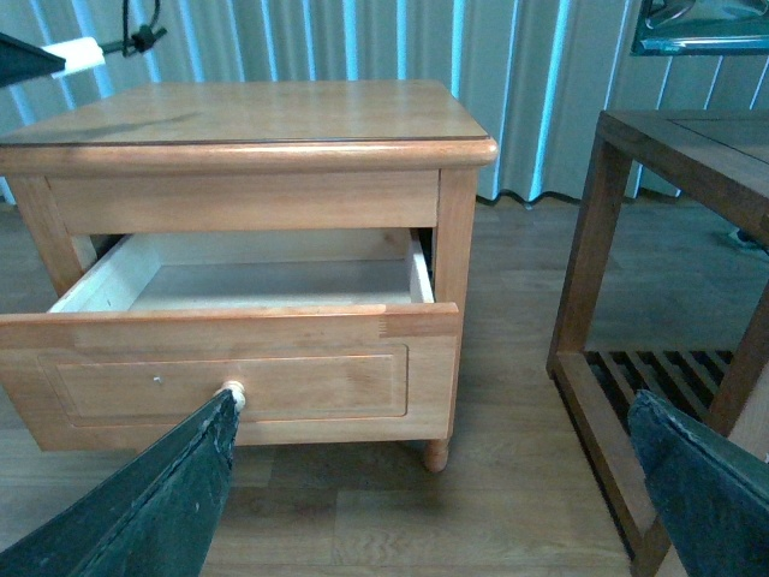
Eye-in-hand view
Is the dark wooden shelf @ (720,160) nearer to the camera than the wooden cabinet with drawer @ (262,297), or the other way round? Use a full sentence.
Between the wooden cabinet with drawer @ (262,297) and the dark wooden shelf @ (720,160), the one closer to the camera is the dark wooden shelf.
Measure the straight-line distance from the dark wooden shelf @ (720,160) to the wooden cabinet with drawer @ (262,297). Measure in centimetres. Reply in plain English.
Straight-line distance, the dark wooden shelf @ (720,160) to the wooden cabinet with drawer @ (262,297): 50.8 cm.
